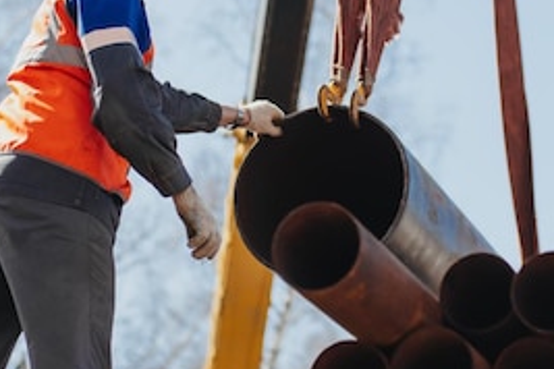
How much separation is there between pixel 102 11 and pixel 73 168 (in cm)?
44

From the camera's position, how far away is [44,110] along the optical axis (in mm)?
3985

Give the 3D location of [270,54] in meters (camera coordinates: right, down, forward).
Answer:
(-0.04, -0.74, 8.23)

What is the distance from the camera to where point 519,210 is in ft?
17.2

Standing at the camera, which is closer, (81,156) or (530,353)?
(530,353)

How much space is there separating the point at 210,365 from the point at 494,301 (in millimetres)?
4691

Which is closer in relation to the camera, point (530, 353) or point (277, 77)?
point (530, 353)

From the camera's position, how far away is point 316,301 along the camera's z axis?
3147 millimetres

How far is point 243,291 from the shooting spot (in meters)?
7.82

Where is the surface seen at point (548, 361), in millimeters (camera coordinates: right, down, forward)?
(591, 386, 3135)

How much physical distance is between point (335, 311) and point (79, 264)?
0.93 meters

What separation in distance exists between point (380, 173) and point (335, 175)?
160mm

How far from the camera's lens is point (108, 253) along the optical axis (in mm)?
3943

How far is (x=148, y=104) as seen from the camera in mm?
3855

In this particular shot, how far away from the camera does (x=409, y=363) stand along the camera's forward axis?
10.4 feet

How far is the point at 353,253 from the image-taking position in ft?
10.3

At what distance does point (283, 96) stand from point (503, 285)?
195 inches

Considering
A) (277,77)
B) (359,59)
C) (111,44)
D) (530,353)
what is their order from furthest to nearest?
1. (277,77)
2. (359,59)
3. (111,44)
4. (530,353)

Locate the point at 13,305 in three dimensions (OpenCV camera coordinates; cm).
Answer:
(-73, 34, 410)

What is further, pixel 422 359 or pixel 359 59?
pixel 359 59

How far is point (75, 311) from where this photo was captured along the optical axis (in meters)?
3.74

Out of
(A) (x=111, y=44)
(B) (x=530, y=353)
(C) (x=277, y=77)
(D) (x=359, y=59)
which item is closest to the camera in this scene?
(B) (x=530, y=353)

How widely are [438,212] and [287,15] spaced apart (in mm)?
4229
